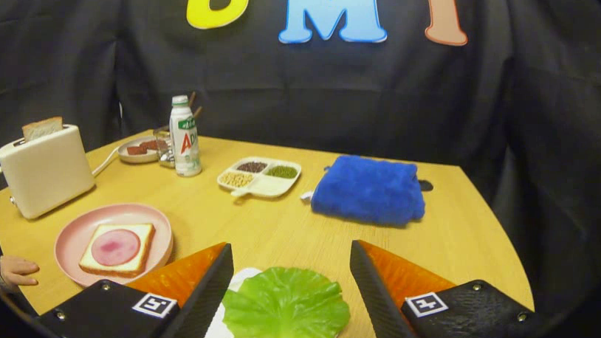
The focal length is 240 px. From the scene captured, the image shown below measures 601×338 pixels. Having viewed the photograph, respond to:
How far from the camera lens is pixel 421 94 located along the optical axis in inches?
26.91

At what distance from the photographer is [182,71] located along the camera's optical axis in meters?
0.812

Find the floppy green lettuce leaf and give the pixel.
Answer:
(285,319)

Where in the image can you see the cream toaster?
[47, 172]

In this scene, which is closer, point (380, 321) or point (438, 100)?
point (380, 321)

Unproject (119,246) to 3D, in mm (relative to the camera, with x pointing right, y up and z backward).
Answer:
(-244, -128, -247)

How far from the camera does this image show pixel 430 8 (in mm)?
545

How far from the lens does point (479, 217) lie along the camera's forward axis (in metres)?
0.362

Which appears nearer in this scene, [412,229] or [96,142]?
[412,229]

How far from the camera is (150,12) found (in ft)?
2.354

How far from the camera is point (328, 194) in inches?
15.54

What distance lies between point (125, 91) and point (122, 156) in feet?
2.165

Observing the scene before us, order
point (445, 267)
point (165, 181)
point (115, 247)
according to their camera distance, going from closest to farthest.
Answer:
point (115, 247) < point (445, 267) < point (165, 181)

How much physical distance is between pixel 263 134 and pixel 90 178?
59.7cm

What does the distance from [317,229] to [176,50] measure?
3.092 ft

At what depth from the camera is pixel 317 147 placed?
82.6 centimetres

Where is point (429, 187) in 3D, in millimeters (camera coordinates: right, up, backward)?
(279, -51, -473)

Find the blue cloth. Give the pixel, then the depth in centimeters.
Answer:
[367,190], 38.1 centimeters

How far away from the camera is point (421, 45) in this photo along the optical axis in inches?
24.15

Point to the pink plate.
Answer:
(71, 241)

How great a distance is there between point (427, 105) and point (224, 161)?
0.656m
